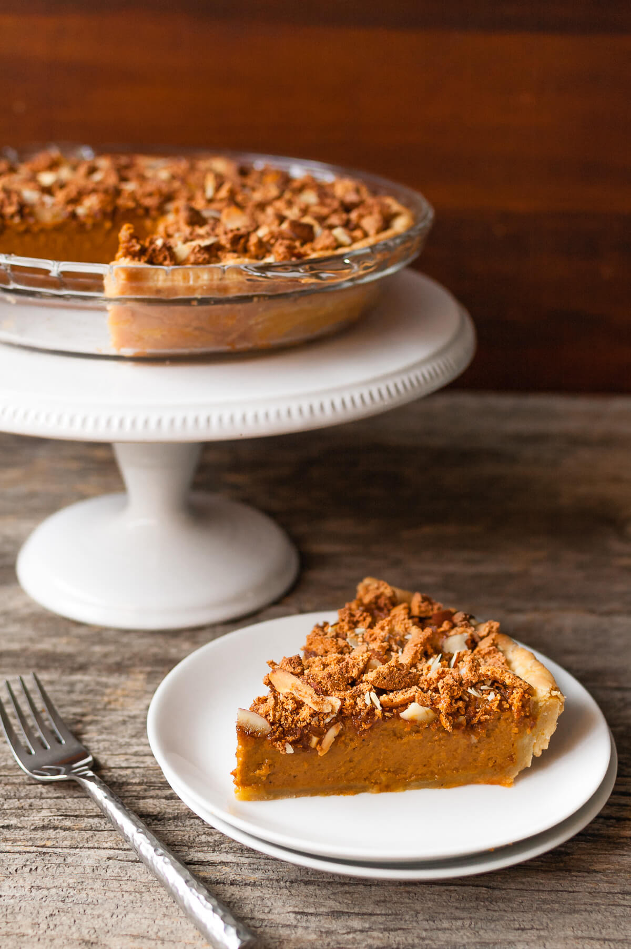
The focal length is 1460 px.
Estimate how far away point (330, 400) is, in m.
0.558
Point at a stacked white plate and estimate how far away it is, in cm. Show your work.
Position in the image: (371, 818)
Endpoints: (151, 734), (587, 822)
Span in pixels = sqrt((587 - 151)**2 + (822 - 734)**2) = 445 px
Real span ~ 14.6 cm
Depth = focal length * real span / span in pixels = 1460 * 14.6 / 445 = 47.9 cm
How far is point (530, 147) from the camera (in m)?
0.863
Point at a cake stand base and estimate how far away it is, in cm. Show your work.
Position in the image: (155, 551)
Endpoints: (19, 555), (294, 548)
Span in pixels = sqrt((294 - 19)**2 + (555 - 548)**2) = 275 px
Real span ~ 12.1 cm
Depth = focal length * real span / span in pixels = 1460 * 12.1 / 275 = 64.2 cm
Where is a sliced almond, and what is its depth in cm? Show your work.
Position in the image: (303, 691)
Endpoints: (270, 673), (338, 710)
Span in pixels = sqrt((338 - 270)**2 + (710 - 673)**2) = 77 px
Real span ~ 2.6 cm
Depth = focal length * real span / span in pixels = 1460 * 2.6 / 77 = 49.3 cm
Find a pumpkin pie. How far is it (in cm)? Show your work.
Position in the image: (395, 703)
Endpoints: (238, 729), (554, 681)
Span in pixels = sqrt((554 - 238)**2 + (729 - 681)**2) = 320 px
Real span ~ 10.7 cm
Depth = focal length * real span / span in pixels = 1460 * 10.7 / 320 = 48.8 cm
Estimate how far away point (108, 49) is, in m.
0.848
